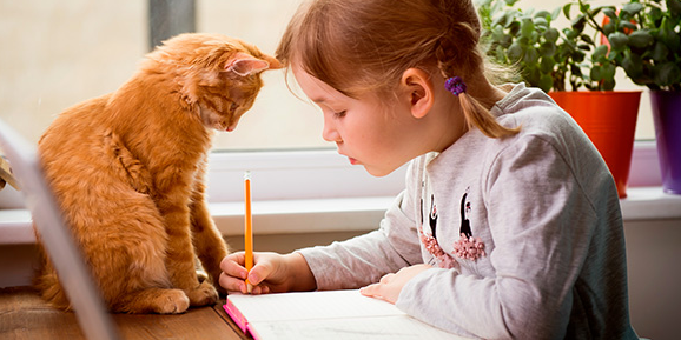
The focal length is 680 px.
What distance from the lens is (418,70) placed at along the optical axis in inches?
34.4

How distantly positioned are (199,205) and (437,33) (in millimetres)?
455

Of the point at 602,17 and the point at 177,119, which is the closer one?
the point at 177,119

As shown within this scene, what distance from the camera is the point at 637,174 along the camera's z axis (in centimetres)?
164

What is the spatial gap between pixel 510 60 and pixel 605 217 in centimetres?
53

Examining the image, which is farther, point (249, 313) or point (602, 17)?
point (602, 17)

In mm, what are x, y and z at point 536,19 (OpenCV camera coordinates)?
(393, -302, 1369)

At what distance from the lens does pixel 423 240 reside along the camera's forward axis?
0.98 meters

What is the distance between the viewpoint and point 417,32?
0.86m

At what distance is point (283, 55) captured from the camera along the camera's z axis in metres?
0.96

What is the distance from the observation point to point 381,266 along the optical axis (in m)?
1.08

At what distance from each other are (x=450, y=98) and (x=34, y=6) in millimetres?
892

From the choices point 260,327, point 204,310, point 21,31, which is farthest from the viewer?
point 21,31

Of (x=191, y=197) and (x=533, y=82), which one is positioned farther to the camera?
(x=533, y=82)

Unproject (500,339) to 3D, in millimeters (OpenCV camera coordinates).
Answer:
(181, 192, 773)

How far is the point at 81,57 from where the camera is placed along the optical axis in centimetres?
138

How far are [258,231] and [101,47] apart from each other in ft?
1.67

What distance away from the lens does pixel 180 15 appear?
1415 millimetres

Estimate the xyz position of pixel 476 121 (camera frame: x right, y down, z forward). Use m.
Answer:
(0.17, -0.06, 0.85)

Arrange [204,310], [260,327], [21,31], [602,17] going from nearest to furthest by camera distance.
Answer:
[260,327] → [204,310] → [21,31] → [602,17]

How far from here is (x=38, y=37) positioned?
53.2 inches

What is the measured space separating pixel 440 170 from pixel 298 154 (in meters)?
0.62

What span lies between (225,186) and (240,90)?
457 millimetres
